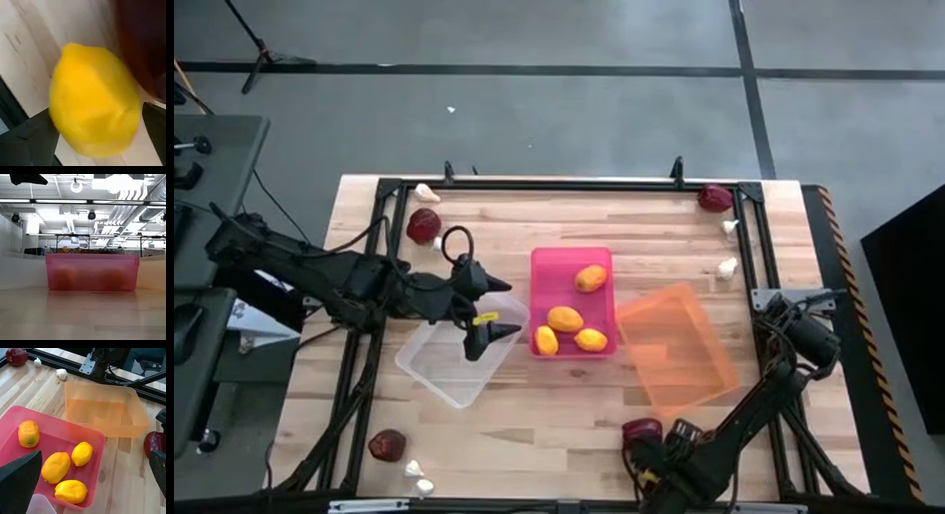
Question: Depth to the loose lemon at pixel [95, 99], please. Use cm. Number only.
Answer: 7.6

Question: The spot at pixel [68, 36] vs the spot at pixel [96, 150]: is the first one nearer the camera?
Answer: No.

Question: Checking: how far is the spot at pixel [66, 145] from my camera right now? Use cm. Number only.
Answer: 12.4

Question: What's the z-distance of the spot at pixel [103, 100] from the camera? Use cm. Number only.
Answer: 7.6

